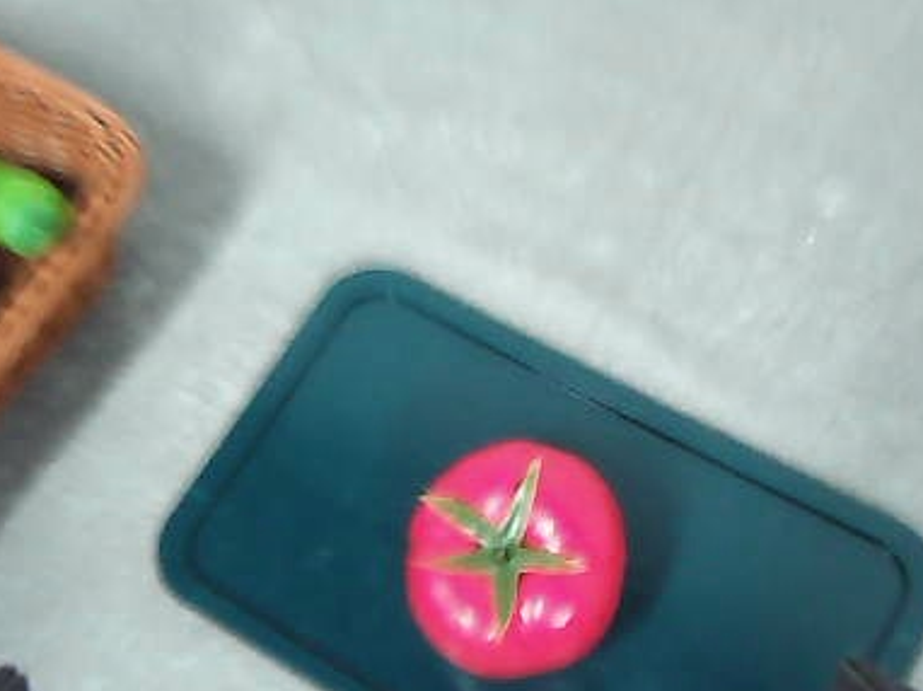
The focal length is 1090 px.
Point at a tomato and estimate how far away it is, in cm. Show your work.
Pixel: (515, 559)
Edge pixels: (515, 440), (515, 677)
Size in pixels = 677 - 440 = 237 px
Physical size ≈ 7.9 cm
Distance from the camera = focal length · physical size / size in pixels = 1090 · 7.9 / 237 = 36.3 cm
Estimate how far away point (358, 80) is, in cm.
49.7
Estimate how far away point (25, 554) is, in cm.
43.6
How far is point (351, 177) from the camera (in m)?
0.48
